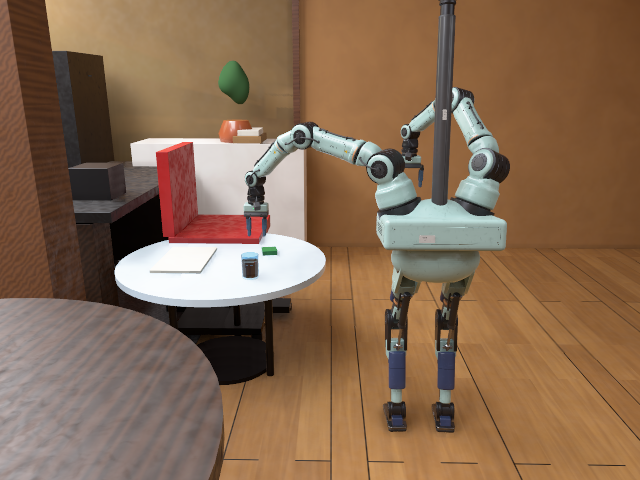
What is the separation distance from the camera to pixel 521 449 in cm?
191.2

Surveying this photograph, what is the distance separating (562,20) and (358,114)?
1624 mm

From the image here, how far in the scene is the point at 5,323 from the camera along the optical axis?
1241mm

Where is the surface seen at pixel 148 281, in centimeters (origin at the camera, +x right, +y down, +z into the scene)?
(-70.2, 17.0, 211.7)

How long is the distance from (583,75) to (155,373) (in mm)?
3981

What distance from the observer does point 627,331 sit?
2.834m

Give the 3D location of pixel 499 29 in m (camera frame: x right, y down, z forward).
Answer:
(1.325, -1.553, 3.820)

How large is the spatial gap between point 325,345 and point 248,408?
63.7 cm

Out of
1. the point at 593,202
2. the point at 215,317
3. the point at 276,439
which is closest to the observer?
the point at 276,439

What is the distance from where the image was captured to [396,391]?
2008 mm

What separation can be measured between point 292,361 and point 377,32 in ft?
8.434

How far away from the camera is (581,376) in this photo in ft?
7.854

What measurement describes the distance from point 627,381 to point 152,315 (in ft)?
8.094

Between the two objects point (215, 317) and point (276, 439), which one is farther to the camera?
point (215, 317)

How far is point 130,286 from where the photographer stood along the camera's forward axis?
2.064 meters

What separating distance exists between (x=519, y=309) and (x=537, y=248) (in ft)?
4.476

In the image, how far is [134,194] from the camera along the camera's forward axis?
8.934 feet

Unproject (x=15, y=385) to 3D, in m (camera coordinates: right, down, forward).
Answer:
(-0.579, 0.276, 0.984)

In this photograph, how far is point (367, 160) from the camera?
1735 mm

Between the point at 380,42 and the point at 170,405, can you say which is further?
the point at 380,42

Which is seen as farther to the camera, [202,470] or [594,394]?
[594,394]

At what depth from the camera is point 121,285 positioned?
2.102 m

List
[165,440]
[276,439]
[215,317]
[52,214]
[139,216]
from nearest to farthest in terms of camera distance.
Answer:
1. [165,440]
2. [52,214]
3. [276,439]
4. [215,317]
5. [139,216]
